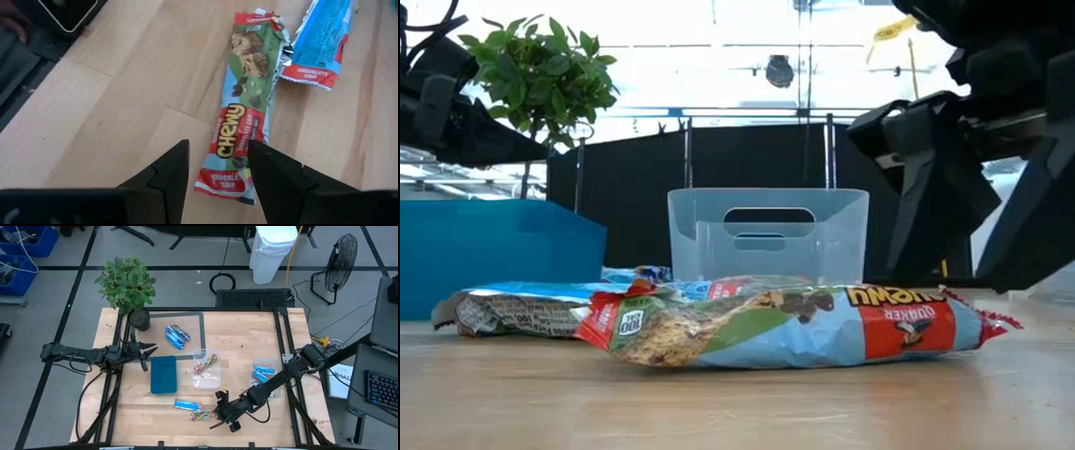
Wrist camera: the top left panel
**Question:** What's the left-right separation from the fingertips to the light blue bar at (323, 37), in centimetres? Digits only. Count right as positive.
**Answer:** +7

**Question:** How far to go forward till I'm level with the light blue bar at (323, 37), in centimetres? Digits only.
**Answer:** 5

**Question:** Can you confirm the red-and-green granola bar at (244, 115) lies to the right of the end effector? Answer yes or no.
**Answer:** Yes

